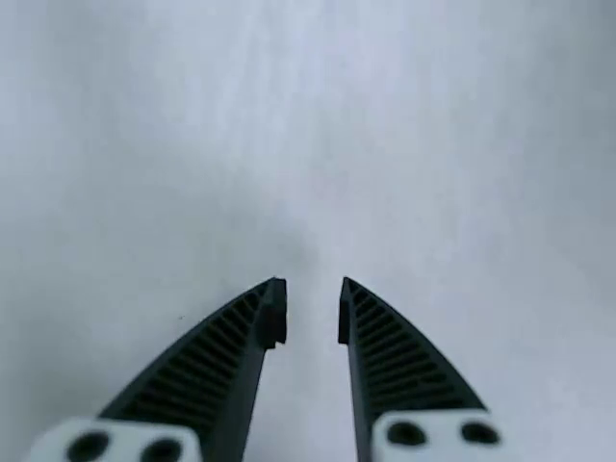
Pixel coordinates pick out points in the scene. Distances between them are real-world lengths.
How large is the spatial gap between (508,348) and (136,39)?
0.166 metres

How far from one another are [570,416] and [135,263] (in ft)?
0.512

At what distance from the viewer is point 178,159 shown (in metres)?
0.156

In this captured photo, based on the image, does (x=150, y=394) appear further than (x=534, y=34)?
No

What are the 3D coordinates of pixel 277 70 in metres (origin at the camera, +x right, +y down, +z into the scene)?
(-0.010, -0.054, 0.149)

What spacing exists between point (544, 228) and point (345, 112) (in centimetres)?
7.4

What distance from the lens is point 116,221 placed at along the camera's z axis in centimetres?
16.0

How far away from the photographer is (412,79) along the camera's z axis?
14.3 centimetres

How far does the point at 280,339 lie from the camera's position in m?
0.127

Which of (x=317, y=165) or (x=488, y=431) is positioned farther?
(x=317, y=165)

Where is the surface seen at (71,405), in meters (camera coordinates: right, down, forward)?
(-0.090, 0.067, 0.166)

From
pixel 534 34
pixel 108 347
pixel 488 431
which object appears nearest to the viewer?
pixel 488 431

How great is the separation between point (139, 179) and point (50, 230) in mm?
40

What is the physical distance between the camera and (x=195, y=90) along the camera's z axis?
0.154 metres

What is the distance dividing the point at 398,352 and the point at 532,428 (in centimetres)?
7.9

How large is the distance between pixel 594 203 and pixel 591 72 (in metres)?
0.041

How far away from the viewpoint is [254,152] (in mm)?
151

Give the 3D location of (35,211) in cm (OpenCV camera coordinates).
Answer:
(-10.3, -0.7, 16.5)

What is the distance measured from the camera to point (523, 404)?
14.1 cm

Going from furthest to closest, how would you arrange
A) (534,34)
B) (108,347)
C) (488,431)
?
(108,347)
(534,34)
(488,431)

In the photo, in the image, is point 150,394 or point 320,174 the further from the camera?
point 320,174

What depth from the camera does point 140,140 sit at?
0.157 m

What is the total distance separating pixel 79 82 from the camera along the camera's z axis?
0.525 feet
